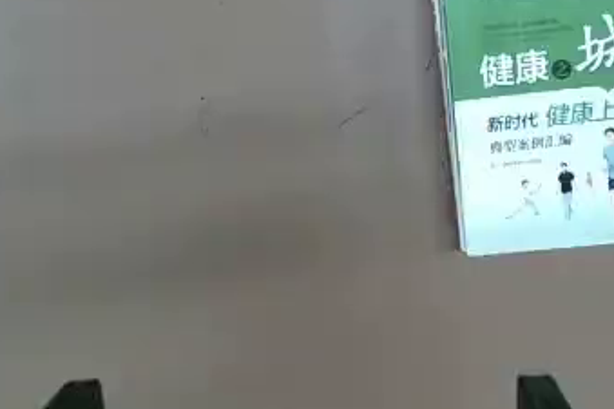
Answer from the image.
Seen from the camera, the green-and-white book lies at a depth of 53.9 centimetres.
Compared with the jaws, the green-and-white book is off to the right.
